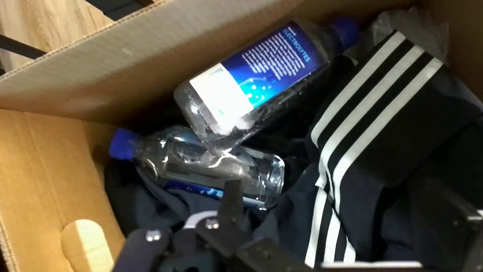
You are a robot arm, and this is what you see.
The real-world length of the labelled bottle at column 246, row 91 comes to approximately 176 mm.
Edge to edge, the labelled bottle at column 246, row 91 spans 63 mm.
